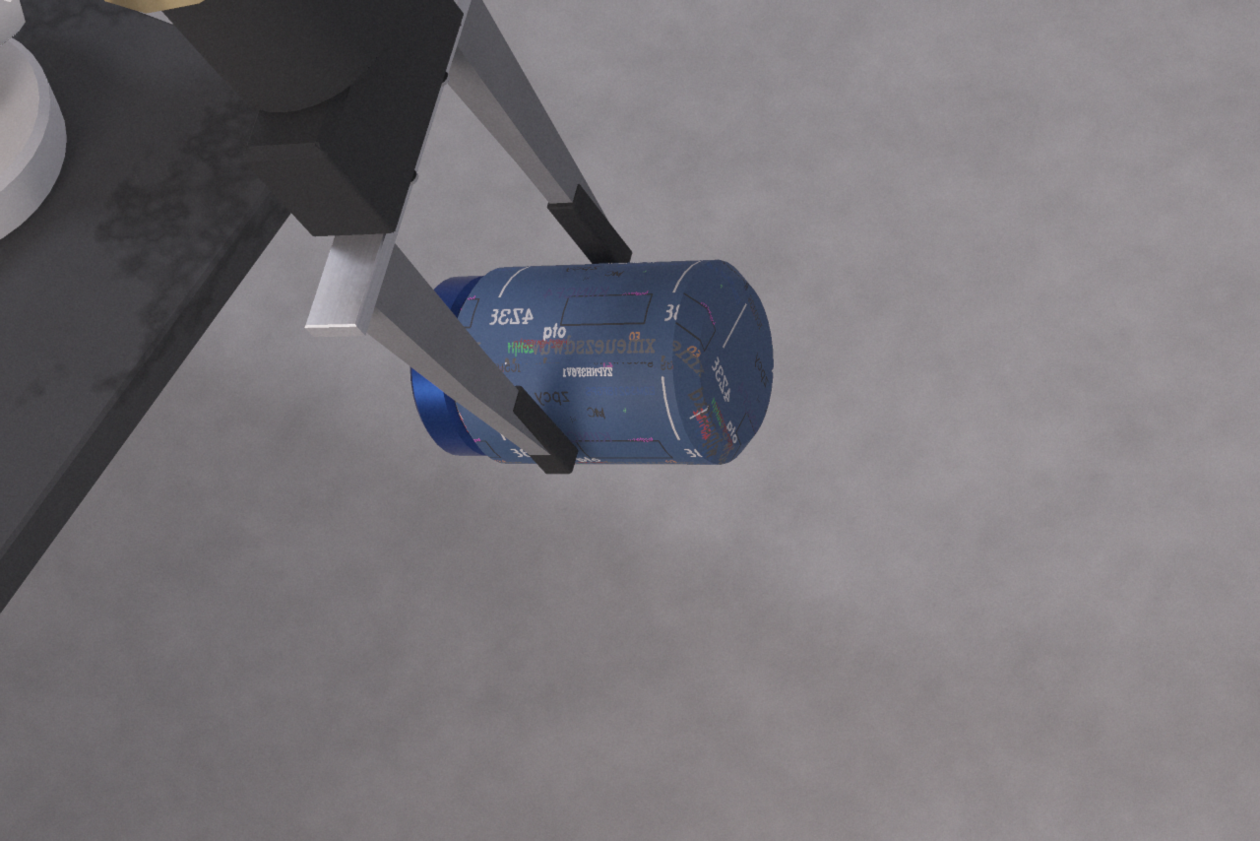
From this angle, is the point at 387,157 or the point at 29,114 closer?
the point at 387,157

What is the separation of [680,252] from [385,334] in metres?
1.34

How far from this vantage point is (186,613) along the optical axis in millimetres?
2051

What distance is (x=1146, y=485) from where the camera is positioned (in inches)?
79.31

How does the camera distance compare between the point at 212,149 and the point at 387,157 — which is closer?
the point at 387,157

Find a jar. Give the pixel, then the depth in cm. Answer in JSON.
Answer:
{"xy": [615, 359], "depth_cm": 90.1}

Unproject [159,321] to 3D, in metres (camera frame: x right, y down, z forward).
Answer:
(-0.211, -0.044, 1.321)

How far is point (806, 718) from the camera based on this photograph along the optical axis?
1949 millimetres

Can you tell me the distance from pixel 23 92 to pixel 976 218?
0.96 meters

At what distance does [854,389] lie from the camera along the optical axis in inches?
82.12

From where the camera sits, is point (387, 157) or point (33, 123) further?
point (33, 123)

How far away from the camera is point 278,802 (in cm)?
196.2

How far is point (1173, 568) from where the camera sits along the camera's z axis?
197.7 cm

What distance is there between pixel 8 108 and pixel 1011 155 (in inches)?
39.62

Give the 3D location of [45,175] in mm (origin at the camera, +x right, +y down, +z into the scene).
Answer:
(-270, -113, 1357)

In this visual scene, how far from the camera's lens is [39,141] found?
1.35m

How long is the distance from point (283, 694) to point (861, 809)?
0.41m

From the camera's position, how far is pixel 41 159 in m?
1.35
